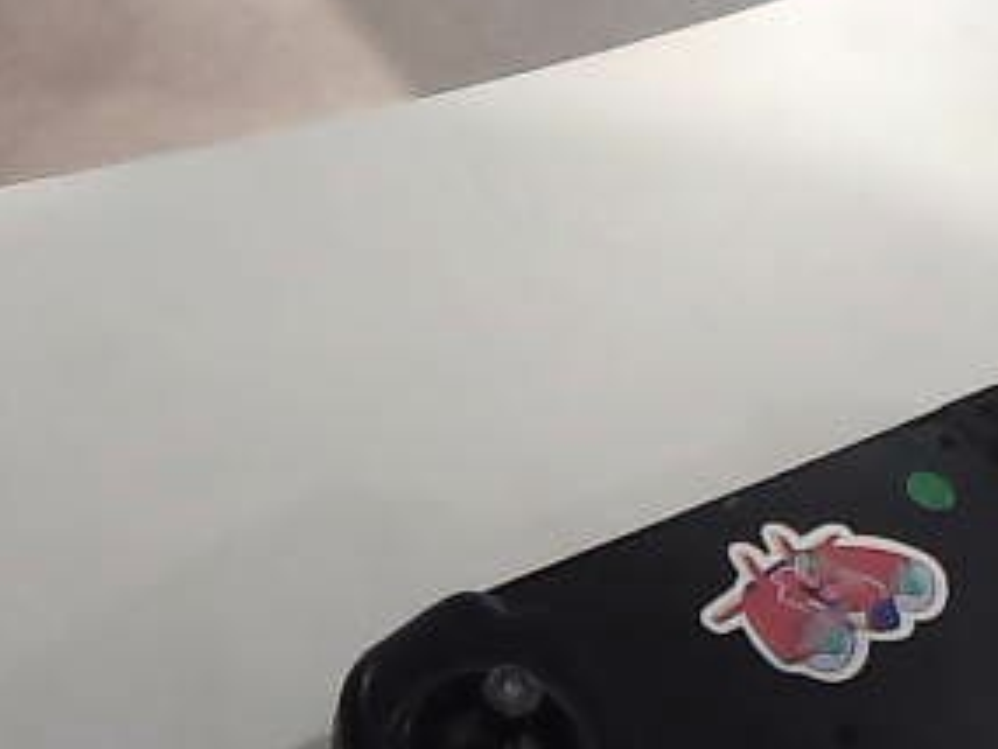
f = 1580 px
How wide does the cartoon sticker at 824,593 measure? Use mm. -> My estimate is 35 mm.
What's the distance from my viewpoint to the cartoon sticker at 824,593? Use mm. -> That's 305 mm.
